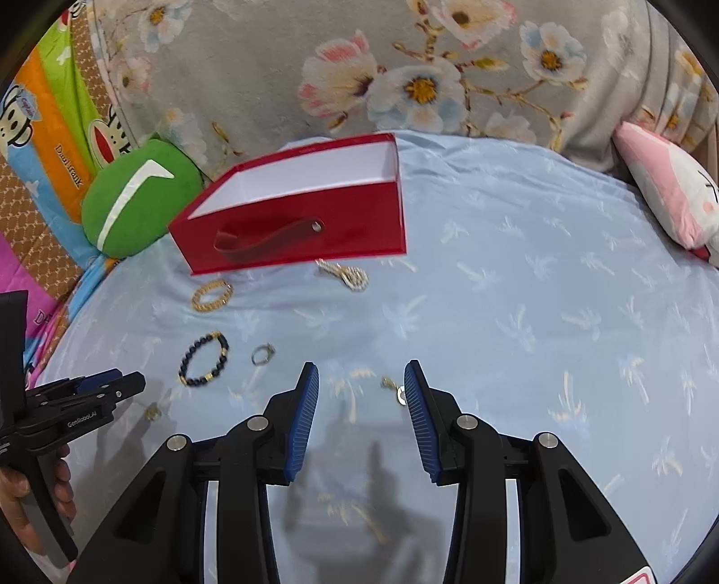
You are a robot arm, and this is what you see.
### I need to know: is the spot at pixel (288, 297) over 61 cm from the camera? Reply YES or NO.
NO

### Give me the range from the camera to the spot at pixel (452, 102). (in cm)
about 46 cm

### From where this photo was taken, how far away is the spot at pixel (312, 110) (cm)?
about 50 cm

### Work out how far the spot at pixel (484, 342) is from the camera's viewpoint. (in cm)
about 22 cm

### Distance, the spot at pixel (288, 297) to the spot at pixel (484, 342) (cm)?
about 20 cm

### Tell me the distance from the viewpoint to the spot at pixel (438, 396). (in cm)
about 9 cm

